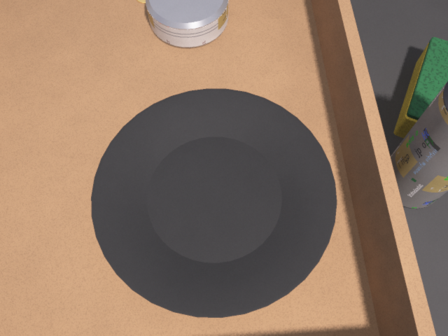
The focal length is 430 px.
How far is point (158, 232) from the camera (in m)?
0.367
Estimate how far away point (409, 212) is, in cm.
38.1
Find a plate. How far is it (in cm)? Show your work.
Location: (213, 203)
Edge pixels: (91, 203), (336, 203)
Span in pixels = 336 - 91 = 245 px
Actual span ≈ 20.5 cm
Depth = focal length · actual span / span in pixels = 430 · 20.5 / 245 = 36.0 cm
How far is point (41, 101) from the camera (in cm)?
42.9
